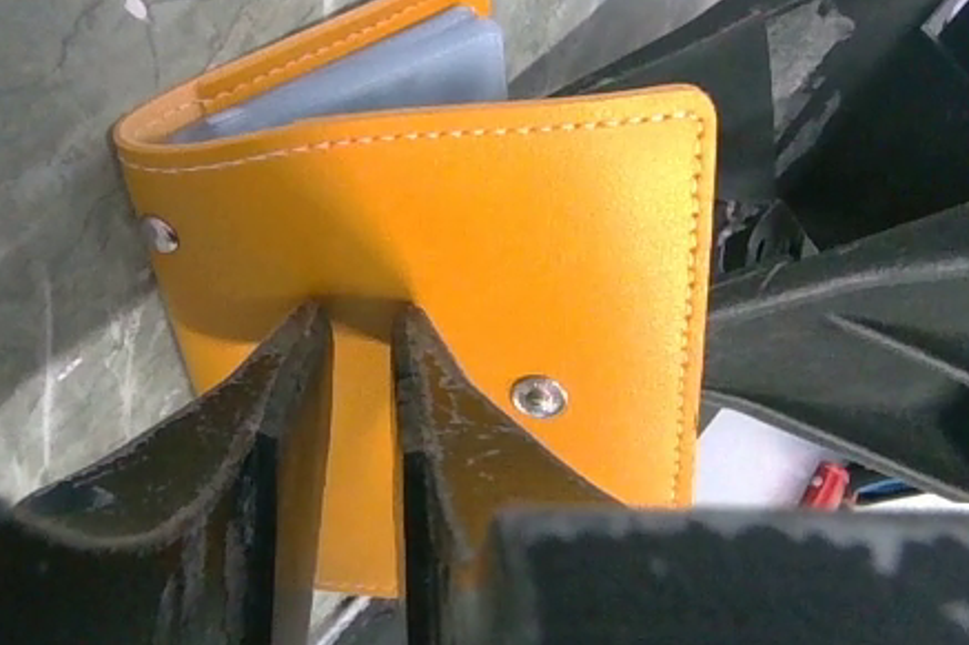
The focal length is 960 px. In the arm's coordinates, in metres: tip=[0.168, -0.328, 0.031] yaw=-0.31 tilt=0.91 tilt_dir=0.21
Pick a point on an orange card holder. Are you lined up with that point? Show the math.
Orange card holder: pixel (513, 213)
Going straight down, the gripper lands at: (357, 319)
Error right in the image ≈ 0.009 m
Error up in the image ≈ 0.023 m
Image right, in the arm's axes = (cos(yaw), sin(yaw)) = (cos(-0.31), sin(-0.31)) = (0.952, -0.305)
Image up, in the arm's axes = (-sin(yaw), cos(yaw)) = (0.305, 0.952)
Move = error right × image right + error up × image up = 0.009 × (0.952, -0.305) + 0.023 × (0.305, 0.952) = (0.016, 0.019) m
Goal = tip + move = (0.168, -0.328) + (0.016, 0.019) = (0.184, -0.309) m
Distance to move = √(0.016² + 0.019²) = 0.025 m
Lined up (within 0.02 m)? 0.025 ≥ 0.02, so no
